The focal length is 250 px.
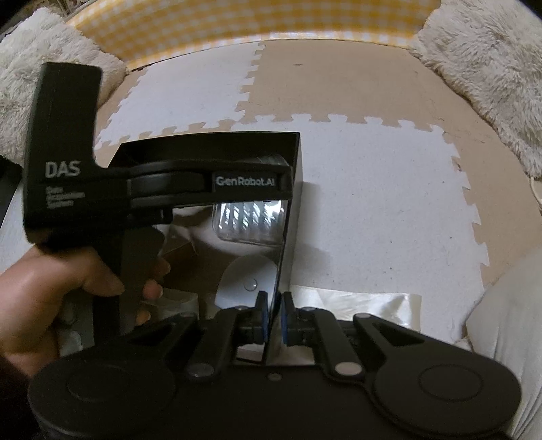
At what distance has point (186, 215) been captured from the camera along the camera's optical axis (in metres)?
0.254

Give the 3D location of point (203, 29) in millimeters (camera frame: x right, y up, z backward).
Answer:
(-160, 448, -397)

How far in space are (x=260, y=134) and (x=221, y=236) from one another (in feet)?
0.333

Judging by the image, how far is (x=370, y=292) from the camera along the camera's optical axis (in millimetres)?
202

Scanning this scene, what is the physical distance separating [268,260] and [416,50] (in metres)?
0.506

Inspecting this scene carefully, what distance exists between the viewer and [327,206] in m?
0.241

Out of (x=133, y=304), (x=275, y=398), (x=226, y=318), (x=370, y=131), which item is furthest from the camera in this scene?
(x=370, y=131)

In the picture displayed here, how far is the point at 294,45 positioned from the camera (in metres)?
0.401

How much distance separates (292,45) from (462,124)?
35.0cm

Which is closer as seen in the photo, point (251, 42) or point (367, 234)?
point (367, 234)

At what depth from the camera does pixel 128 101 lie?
0.400 meters

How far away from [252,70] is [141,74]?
1.042 ft

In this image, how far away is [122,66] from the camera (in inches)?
17.54

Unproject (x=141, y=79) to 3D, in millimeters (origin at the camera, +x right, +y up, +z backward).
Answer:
(-315, 361, -438)

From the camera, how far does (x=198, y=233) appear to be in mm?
243

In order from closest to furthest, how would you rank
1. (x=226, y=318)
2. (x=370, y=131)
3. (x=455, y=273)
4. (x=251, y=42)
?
(x=226, y=318) < (x=455, y=273) < (x=370, y=131) < (x=251, y=42)

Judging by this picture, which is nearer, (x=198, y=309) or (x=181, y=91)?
(x=198, y=309)

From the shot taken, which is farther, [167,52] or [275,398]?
[167,52]

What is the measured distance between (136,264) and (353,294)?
0.544ft

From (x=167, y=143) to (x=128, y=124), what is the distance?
22.6 cm

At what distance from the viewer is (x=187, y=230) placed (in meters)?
0.246

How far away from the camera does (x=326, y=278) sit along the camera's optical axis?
8.37 inches

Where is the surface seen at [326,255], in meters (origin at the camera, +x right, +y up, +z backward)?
(0.044, -0.018, -0.221)
